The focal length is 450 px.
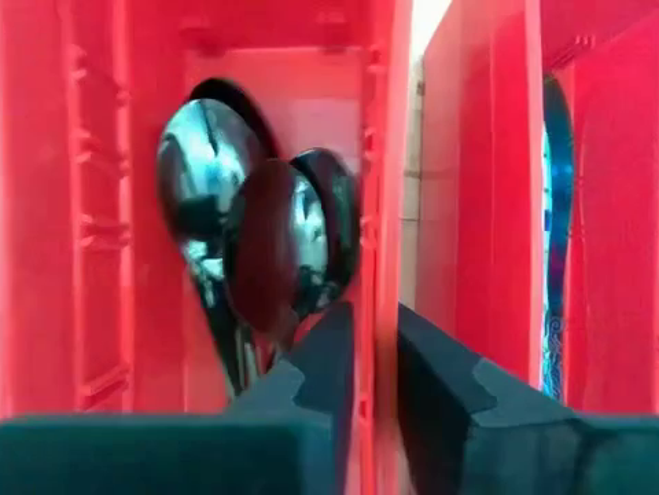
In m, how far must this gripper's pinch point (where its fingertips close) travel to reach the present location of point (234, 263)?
0.050

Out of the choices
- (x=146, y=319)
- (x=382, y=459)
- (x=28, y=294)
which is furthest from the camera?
(x=146, y=319)

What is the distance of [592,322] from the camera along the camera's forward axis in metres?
0.194

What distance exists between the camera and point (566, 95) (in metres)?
0.204

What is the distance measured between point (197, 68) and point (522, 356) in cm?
15.9

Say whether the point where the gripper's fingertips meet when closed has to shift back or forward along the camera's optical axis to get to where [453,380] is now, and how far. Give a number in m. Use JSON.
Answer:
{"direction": "back", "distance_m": 0.042}

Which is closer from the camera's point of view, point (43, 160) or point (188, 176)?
point (43, 160)

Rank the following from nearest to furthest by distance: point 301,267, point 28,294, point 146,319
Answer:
point 28,294
point 301,267
point 146,319

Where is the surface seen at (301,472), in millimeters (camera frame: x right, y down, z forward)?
(-2, 17, 34)

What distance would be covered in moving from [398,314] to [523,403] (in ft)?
0.120

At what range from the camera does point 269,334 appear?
0.138 metres

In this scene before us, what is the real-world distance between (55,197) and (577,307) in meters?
0.208

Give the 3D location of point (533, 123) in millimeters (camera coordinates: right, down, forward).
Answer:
(48, -29, 104)

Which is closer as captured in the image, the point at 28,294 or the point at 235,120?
the point at 28,294

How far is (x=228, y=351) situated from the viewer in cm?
15.3

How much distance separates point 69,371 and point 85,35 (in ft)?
0.314

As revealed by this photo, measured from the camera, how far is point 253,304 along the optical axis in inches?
5.35

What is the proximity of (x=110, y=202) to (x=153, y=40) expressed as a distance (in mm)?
64

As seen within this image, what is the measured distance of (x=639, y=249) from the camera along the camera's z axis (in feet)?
0.561

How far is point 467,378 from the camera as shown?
0.068 metres

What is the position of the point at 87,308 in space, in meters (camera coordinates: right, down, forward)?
(-0.071, 0.018, 0.129)

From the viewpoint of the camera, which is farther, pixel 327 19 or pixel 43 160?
pixel 327 19

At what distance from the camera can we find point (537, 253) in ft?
0.336

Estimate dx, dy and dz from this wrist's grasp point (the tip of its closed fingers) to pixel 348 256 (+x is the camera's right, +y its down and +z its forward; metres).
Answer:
(-0.005, -0.015, 0.035)

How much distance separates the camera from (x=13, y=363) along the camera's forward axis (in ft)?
0.342

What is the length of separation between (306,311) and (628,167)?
0.142 metres

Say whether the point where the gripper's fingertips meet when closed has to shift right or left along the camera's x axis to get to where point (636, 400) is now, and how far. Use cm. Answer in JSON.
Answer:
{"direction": "right", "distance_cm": 10.7}
